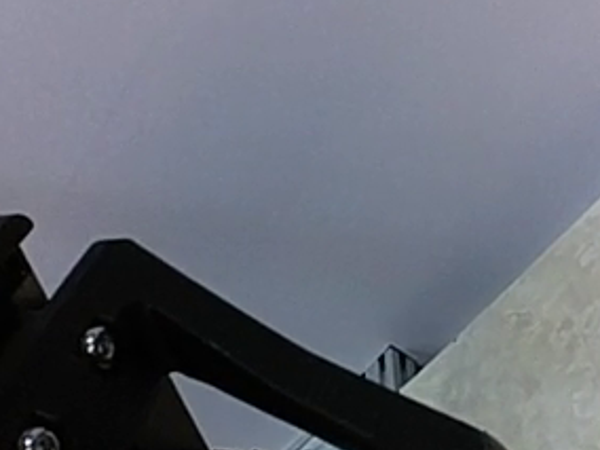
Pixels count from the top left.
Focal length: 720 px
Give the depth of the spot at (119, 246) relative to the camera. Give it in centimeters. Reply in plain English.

Looks like 12.8 centimetres.

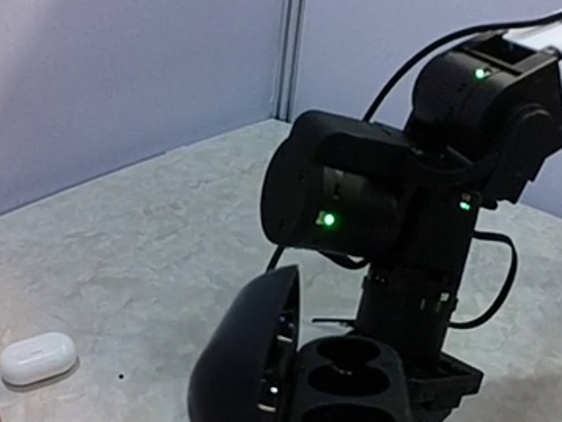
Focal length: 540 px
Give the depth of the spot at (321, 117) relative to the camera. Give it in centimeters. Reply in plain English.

Looks like 25.9 centimetres.

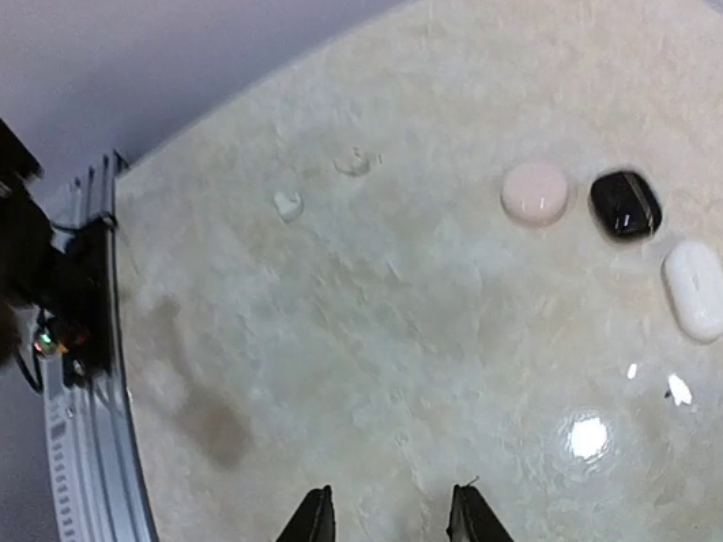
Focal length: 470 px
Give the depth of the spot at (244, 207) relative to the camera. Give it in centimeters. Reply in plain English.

Looks like 41.8 centimetres.

